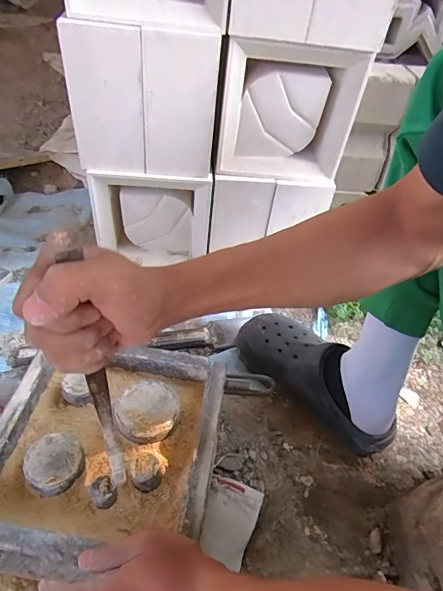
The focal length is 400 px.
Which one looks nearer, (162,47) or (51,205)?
(162,47)

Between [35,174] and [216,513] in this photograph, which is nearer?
[216,513]

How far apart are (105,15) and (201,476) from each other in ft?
1.808

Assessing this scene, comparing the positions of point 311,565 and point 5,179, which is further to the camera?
point 5,179

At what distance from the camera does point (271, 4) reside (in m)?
0.494

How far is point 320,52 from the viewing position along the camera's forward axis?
21.08 inches

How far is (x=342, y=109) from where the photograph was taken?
0.601 metres

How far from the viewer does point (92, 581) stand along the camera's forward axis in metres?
0.330

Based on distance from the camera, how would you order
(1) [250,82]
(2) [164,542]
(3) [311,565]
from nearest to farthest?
(2) [164,542]
(3) [311,565]
(1) [250,82]

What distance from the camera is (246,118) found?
0.621 metres

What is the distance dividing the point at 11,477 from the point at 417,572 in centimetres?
45.0

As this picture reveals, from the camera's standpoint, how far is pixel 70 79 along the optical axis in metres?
0.528

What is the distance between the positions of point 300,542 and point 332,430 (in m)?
0.165

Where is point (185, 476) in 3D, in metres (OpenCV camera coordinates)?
(-0.039, 0.200, 0.441)

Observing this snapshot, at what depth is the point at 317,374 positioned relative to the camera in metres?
0.561

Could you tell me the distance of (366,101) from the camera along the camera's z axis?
0.640 meters

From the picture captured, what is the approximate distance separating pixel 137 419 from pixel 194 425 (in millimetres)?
72

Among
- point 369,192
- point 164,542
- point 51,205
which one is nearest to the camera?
point 164,542

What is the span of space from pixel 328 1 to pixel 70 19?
31.8 cm

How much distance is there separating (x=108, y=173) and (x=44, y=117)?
28.55 inches

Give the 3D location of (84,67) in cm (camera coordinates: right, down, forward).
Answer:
(-17.8, -29.5, 51.6)

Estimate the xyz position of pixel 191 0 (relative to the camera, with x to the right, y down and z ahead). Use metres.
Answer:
(-0.038, -0.377, 0.510)

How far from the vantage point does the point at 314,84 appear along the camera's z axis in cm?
58.3
